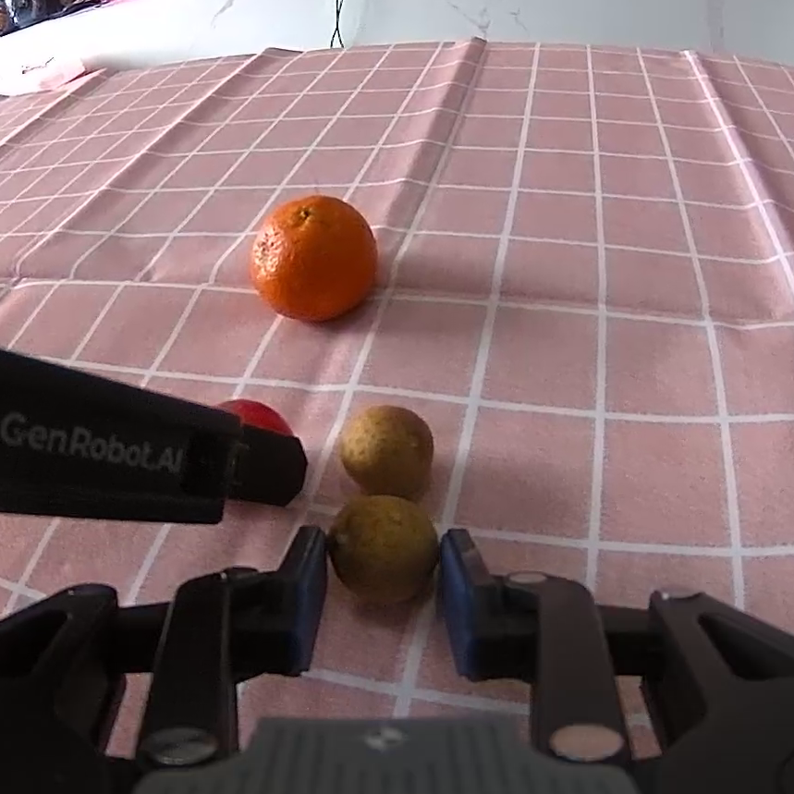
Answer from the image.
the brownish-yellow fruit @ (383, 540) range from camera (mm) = 140
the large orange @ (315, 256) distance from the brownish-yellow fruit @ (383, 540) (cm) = 11.8
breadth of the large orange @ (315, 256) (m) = 0.044
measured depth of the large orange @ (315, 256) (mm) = 229
